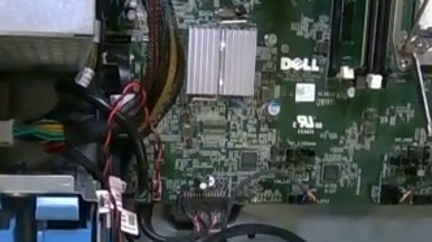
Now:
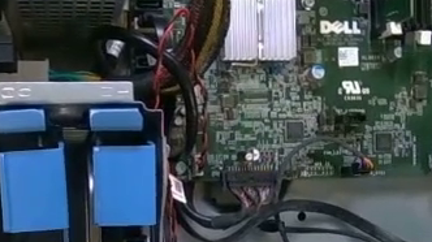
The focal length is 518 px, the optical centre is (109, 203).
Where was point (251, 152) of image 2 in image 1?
[207, 179]
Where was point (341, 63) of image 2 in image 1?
[298, 98]
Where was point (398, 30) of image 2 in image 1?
[350, 75]
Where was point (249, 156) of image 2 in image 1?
[204, 183]
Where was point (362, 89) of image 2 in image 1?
[315, 123]
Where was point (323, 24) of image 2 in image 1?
[283, 60]
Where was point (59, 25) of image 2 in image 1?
[29, 67]
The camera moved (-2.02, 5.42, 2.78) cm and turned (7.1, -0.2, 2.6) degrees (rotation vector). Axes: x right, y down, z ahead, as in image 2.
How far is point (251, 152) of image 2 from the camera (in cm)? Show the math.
In image 1: (207, 179)
Lens distortion: small
Without the rotation = (207, 179) rotated by (-7.1, 0.2, -2.6) degrees = (209, 239)
Shift in y = 239 - 152 = 87 px
Pixels from centre = 239 - 203 = 36 px
Depth = (focal length · move down - pixels from centre · move ahead) / shift = (518 · 5.42 - 36 · 2.78) / 87 = (2807.56 - 100.08) / 87 = 2707.48 / 87 = 31.1 cm
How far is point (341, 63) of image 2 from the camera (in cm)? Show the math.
In image 1: (298, 98)
Lens distortion: small
Without the rotation = (298, 98) rotated by (-7.1, 0.2, -2.6) degrees = (293, 155)
Shift in y = 155 - 63 = 92 px
Pixels from centre = 155 - 203 = -48 px
Depth = (focal length · move down - pixels from centre · move ahead) / shift = (518 · 5.42 - (-48) · 2.78) / 92 = (2807.56 - (-133.44)) / 92 = 2941 / 92 = 32.0 cm
